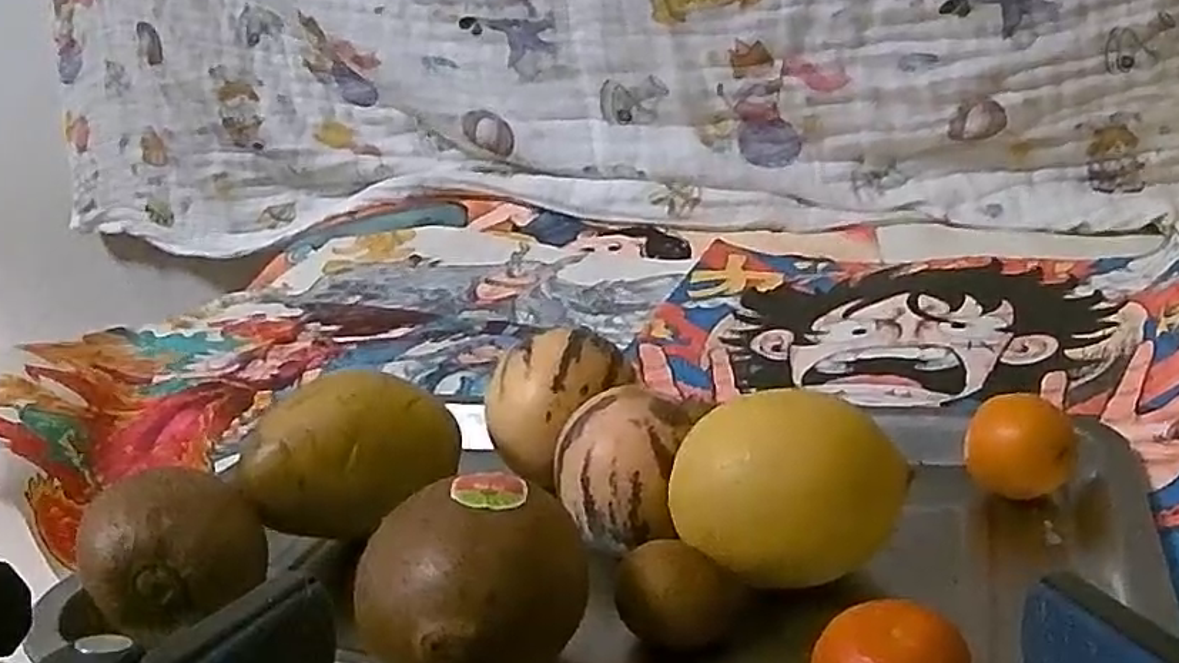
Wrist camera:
**Question:** For my lab report, what is the width of the lemon at (789,485) in mm?
**Answer:** 59 mm

